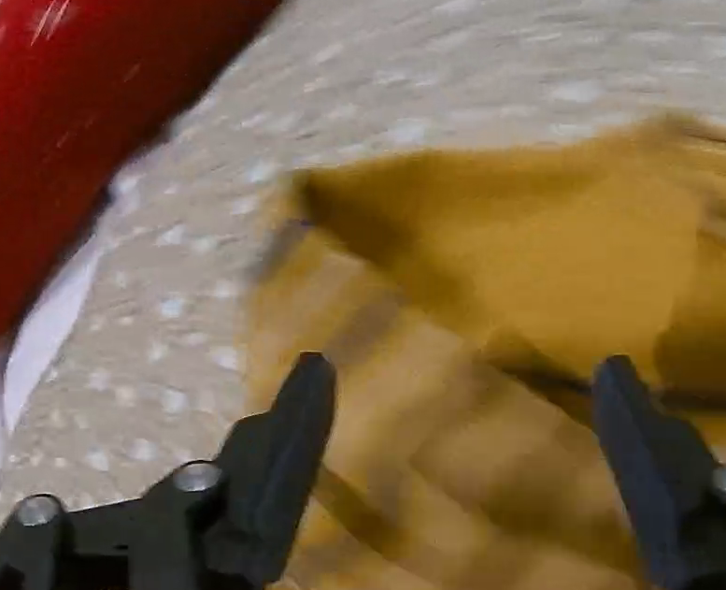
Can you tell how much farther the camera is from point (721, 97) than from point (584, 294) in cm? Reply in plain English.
Looks like 3.5 cm.
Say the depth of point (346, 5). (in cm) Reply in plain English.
It's about 37.6 cm away.
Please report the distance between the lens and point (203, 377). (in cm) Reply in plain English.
About 27.5 cm from the camera.
